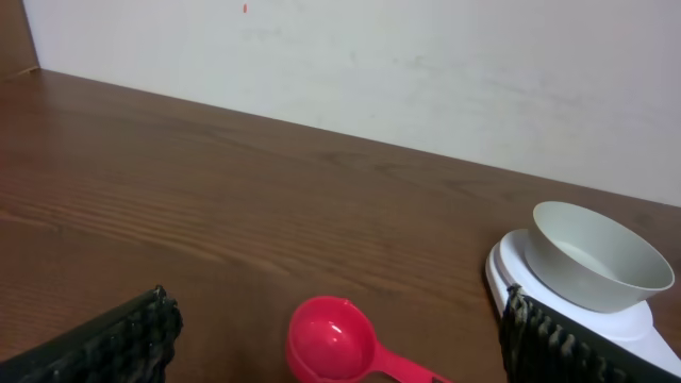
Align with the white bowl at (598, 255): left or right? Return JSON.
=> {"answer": "right"}
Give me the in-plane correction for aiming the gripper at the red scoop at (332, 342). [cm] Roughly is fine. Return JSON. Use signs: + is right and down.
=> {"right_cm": -1, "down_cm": 15}
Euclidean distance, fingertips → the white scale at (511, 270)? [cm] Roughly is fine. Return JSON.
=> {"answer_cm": 29}
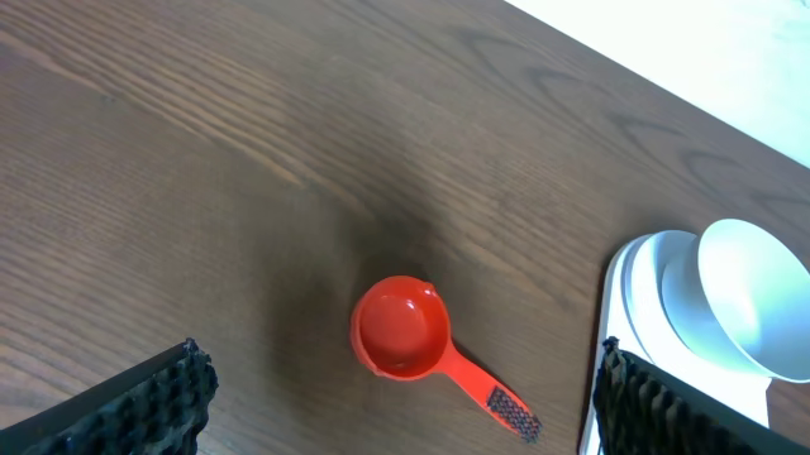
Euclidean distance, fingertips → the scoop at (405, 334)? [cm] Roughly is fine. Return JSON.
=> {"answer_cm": 19}
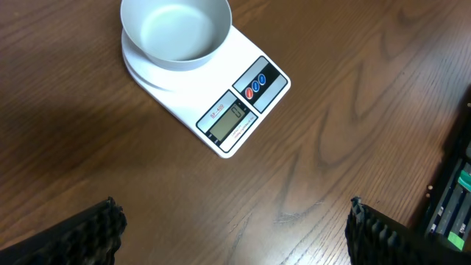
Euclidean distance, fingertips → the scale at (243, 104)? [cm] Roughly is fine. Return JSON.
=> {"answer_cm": 24}
